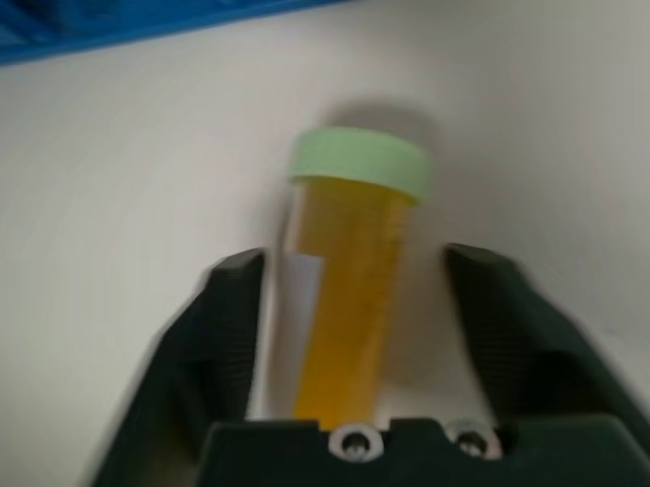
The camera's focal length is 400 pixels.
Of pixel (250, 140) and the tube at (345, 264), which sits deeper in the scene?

pixel (250, 140)

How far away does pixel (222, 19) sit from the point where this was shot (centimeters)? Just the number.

12.8

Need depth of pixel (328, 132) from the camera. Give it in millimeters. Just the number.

88

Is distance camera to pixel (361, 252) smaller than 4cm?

no

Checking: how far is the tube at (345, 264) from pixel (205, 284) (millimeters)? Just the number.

30

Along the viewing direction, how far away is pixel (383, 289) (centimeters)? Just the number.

9.1

